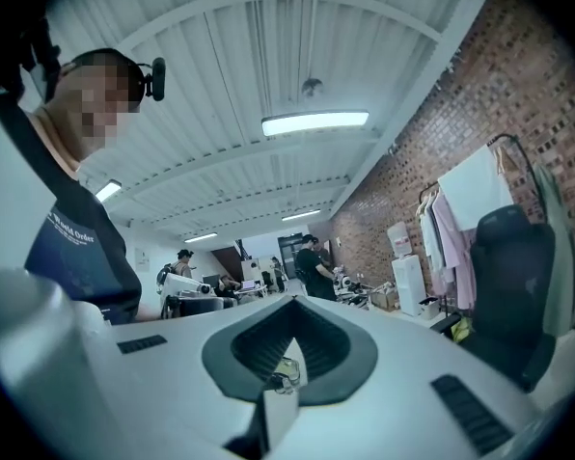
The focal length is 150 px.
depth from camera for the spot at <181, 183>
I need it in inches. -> 90.7
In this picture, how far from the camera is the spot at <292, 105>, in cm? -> 142.0
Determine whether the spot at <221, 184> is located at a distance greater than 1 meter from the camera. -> yes
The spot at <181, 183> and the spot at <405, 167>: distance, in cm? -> 366.8
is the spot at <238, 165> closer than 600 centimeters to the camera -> yes
